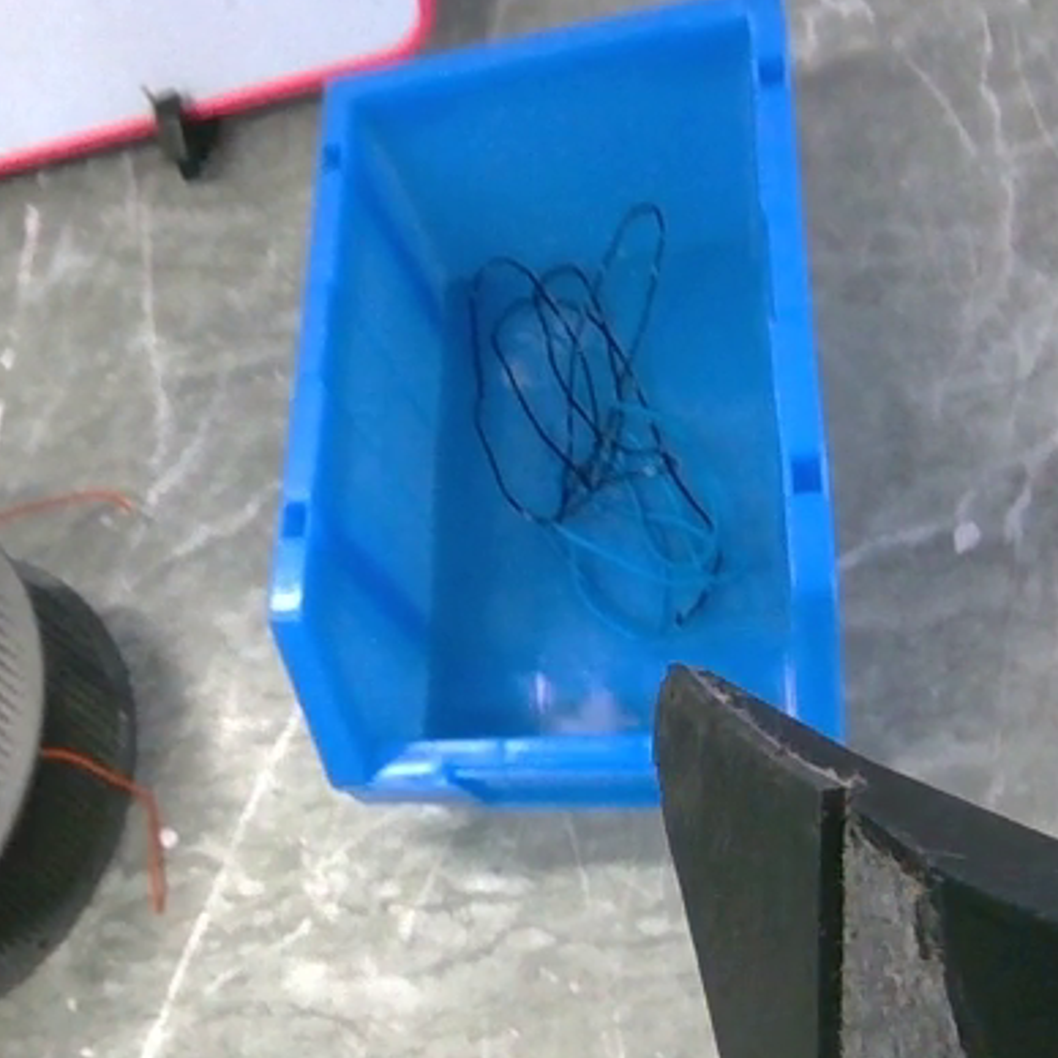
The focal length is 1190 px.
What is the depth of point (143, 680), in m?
0.48
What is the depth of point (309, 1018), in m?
0.40
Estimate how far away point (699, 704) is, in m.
0.13
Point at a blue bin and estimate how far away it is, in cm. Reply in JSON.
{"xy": [473, 661], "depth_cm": 42.9}
